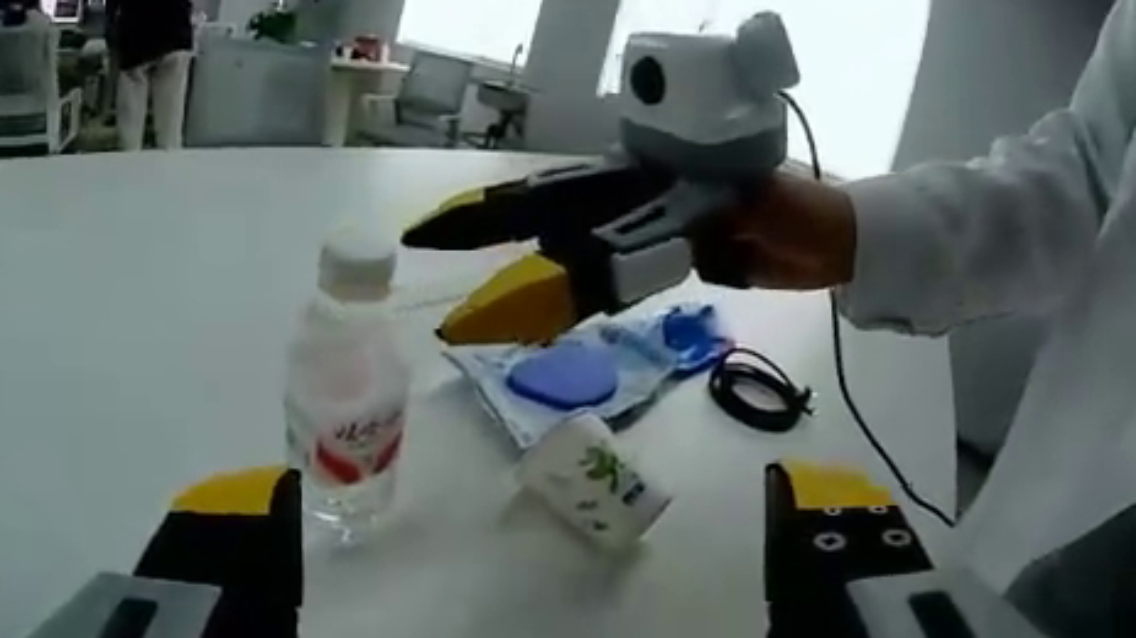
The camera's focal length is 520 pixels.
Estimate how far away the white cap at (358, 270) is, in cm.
21.2
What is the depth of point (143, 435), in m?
0.251
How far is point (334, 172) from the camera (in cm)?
85.5
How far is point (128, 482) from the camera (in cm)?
21.4
